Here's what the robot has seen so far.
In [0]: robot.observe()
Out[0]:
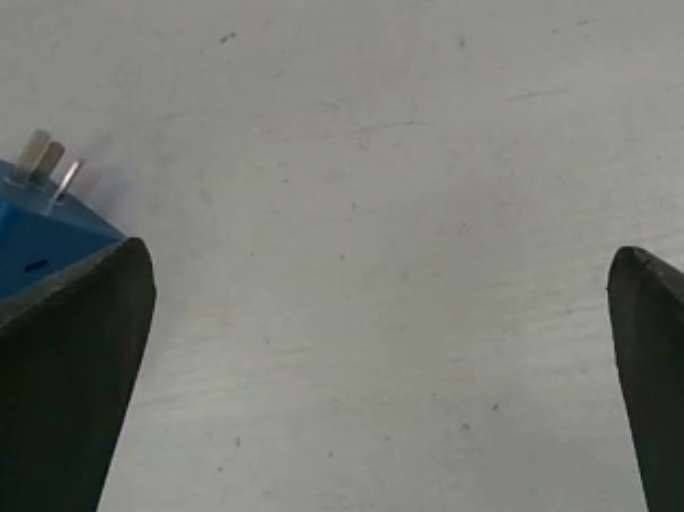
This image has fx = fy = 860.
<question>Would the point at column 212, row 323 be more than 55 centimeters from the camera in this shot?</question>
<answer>no</answer>
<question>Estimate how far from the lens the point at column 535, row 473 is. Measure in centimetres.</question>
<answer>24.4 centimeters</answer>
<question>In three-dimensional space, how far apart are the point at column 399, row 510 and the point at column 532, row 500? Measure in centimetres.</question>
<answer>4.1 centimeters</answer>
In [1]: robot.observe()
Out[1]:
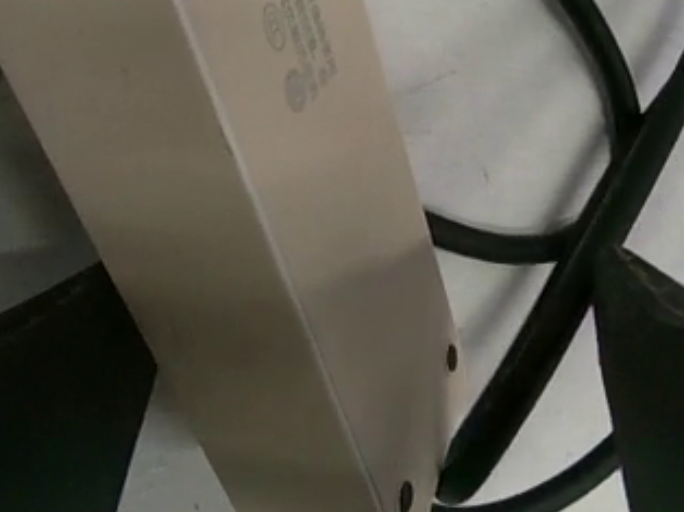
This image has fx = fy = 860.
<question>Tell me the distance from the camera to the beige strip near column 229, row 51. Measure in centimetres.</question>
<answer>10.0 centimeters</answer>
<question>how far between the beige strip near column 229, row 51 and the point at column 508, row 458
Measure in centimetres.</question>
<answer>16.1 centimeters</answer>
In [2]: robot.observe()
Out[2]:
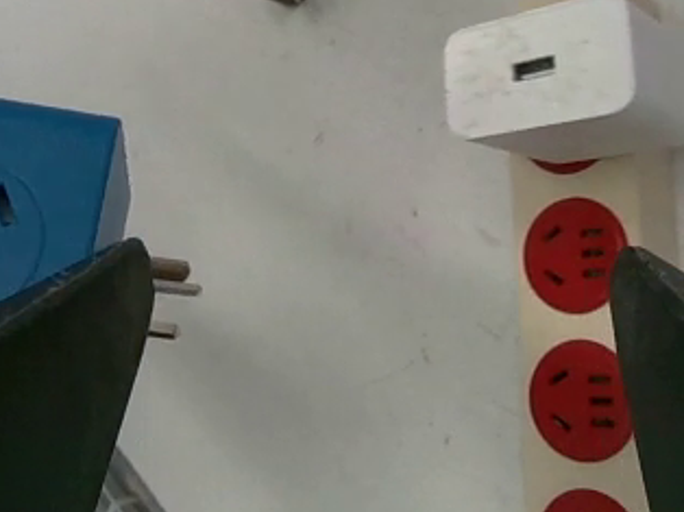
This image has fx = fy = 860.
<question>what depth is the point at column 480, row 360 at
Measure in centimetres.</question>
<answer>32.4 centimeters</answer>
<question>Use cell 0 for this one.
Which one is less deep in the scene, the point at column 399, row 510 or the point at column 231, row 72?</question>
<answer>the point at column 399, row 510</answer>
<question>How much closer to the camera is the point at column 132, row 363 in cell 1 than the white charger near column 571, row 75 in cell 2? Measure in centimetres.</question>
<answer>7.1 centimeters</answer>
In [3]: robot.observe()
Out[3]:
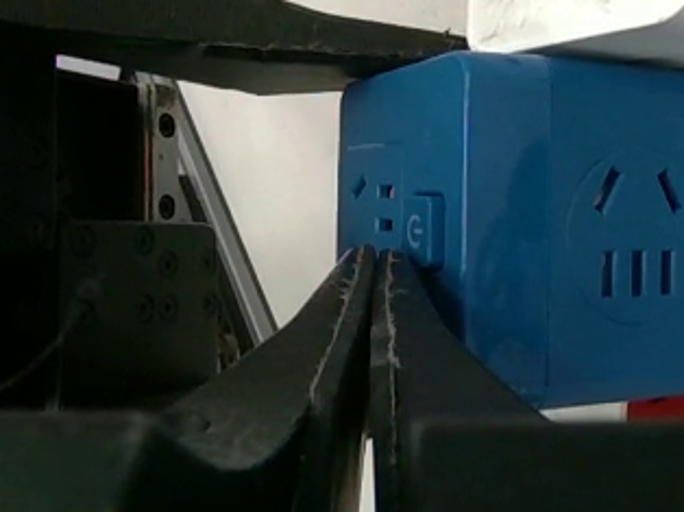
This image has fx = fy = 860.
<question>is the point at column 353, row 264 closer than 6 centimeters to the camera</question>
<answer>no</answer>
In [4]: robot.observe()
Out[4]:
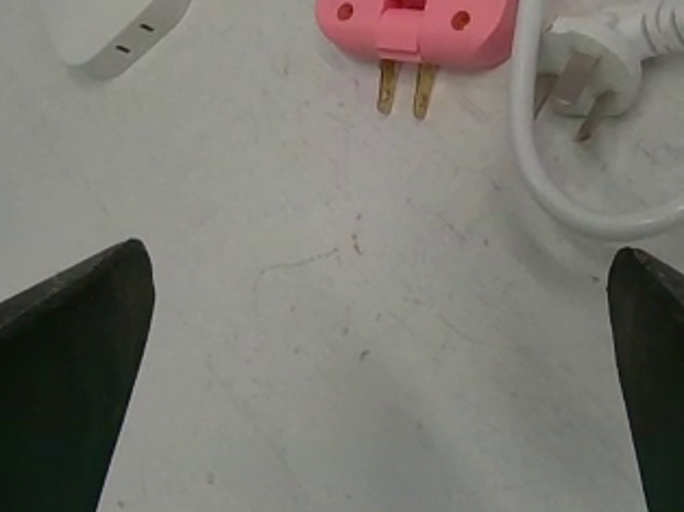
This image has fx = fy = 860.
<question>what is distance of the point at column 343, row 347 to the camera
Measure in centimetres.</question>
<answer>26.0 centimeters</answer>
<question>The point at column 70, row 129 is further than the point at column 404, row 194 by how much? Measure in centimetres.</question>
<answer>8.4 centimeters</answer>
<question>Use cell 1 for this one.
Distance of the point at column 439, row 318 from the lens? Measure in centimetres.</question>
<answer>15.7 centimeters</answer>
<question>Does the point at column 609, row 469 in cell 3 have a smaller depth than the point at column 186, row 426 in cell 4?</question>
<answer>yes</answer>
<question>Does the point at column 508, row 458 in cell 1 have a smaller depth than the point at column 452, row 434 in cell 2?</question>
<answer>yes</answer>
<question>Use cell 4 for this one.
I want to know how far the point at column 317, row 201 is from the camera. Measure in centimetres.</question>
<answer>27.2 centimeters</answer>
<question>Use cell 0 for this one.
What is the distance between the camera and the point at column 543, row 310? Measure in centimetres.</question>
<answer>25.1 centimeters</answer>
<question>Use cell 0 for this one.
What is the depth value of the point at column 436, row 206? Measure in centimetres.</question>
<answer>27.3 centimeters</answer>
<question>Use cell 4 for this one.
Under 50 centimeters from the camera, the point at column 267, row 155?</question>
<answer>yes</answer>
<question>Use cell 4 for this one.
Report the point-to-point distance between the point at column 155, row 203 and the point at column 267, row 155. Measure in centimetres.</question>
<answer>4.9 centimeters</answer>
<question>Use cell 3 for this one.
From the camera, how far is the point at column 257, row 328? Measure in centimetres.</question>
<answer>50.9 centimeters</answer>
